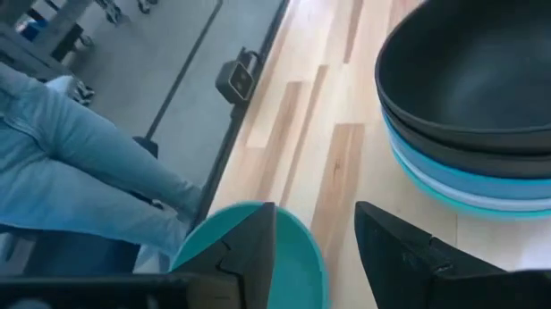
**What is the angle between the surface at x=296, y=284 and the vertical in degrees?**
85

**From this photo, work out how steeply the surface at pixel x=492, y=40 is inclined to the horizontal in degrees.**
50

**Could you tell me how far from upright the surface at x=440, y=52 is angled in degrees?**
31

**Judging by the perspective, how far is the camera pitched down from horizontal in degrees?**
50

